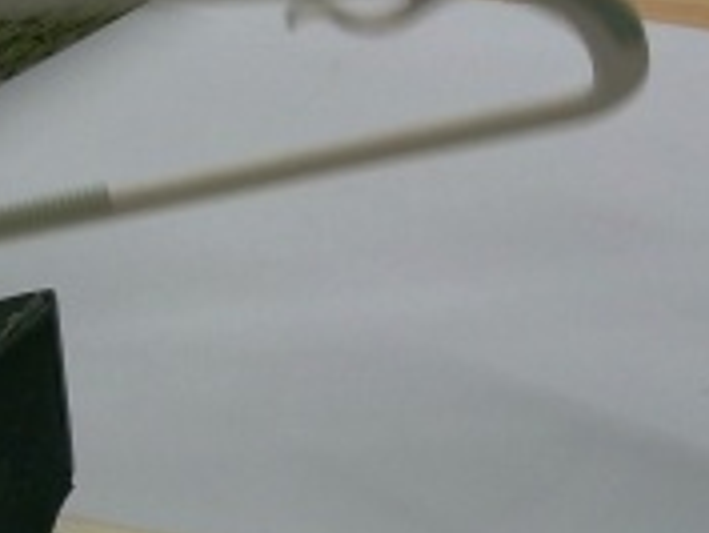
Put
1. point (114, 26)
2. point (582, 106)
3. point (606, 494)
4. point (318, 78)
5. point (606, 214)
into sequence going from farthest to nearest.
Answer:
point (114, 26)
point (318, 78)
point (582, 106)
point (606, 214)
point (606, 494)

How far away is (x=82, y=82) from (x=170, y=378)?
0.812 feet

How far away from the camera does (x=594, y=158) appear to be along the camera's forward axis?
352 mm

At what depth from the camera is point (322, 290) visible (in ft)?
1.03

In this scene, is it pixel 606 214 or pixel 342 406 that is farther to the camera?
pixel 606 214

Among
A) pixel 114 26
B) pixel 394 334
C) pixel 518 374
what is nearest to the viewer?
pixel 518 374

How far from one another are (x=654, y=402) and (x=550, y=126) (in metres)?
0.14

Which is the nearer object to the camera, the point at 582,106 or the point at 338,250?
the point at 338,250

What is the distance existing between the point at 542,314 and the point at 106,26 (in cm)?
36.4

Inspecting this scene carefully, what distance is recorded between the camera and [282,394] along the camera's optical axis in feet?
0.91

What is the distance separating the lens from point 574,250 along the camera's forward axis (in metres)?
0.31

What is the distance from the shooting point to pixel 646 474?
0.23 m

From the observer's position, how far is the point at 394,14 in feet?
1.49

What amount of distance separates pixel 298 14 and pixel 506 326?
27.4 centimetres

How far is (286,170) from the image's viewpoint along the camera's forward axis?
14.56 inches

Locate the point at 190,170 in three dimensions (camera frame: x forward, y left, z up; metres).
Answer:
(0.389, 0.073, 0.043)

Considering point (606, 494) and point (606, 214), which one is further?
point (606, 214)

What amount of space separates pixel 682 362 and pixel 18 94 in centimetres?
37.5

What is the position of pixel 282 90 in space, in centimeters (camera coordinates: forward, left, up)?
(43.5, 3.6, 8.8)

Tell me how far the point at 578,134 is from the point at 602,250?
7.7cm

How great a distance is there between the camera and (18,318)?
86 millimetres

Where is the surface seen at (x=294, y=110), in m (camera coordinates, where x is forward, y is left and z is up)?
(0.419, 0.029, 0.075)

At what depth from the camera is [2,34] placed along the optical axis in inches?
18.87
